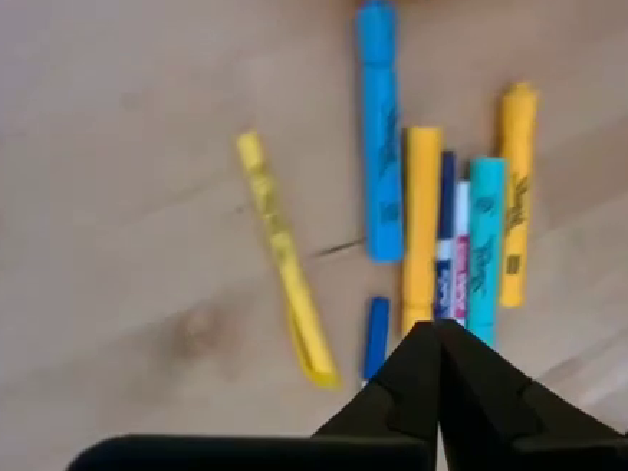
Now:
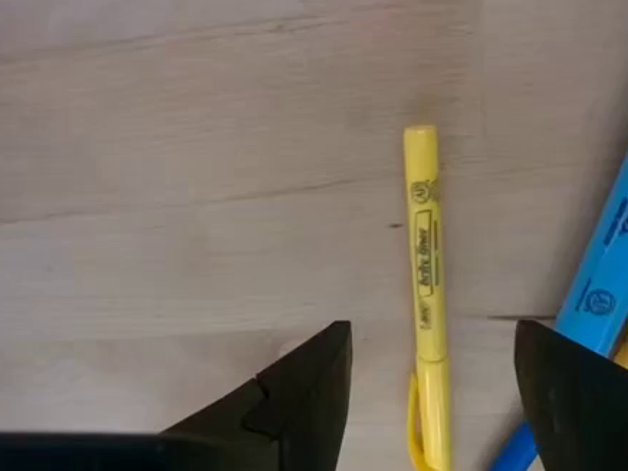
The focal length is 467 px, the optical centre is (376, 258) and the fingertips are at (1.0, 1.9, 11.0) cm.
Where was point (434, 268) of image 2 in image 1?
[280, 220]
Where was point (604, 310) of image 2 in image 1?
[396, 216]
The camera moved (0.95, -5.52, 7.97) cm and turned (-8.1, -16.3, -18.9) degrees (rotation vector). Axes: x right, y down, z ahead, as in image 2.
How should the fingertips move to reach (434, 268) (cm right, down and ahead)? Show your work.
Match in image 1: (280, 220)
Lens distortion: small
Corrected for the turn = (280, 220) rotated by (8.1, 16.3, 18.9) degrees = (440, 146)
Parallax in y = 146 − 268 = -122 px
Pixels from centre = 146 − 258 = -112 px
Depth = (focal length × move down − pixels from centre × move ahead) ÷ parallax = (467 × (-5.52) − (-112) × 7.97) ÷ (-122) = (-2577.84 − (-892.64)) ÷ (-122) = -1685.2 ÷ (-122) = 13.8 cm
Right of the camera = (x − centre x) × depth ÷ focal length = (434 − 376) × 13.8 ÷ 467 = 1.7 cm
Down from the camera = (y − centre y) × depth ÷ focal length = (268 − 258) × 13.8 ÷ 467 = 0.3 cm
From the fingertips = (right, down, depth) − fingertips = (1.7, 0.3, 13.8) − (1.0, 1.9, 11.0) = (0.7, -1.6, 2.8) cm
Would the fingertips close on that exact spot? no
